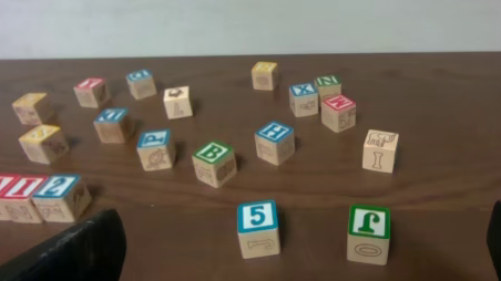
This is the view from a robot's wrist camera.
If this photo were rotated 180 degrees, would the cube located at (274, 137) end up to the right or left of the cream fish block located at (44, 144)?
Answer: Left.
If this photo were flipped horizontally, which side of the cube located at (274, 137) would the cream fish block located at (44, 144) appear on, right or left?
Answer: Right.
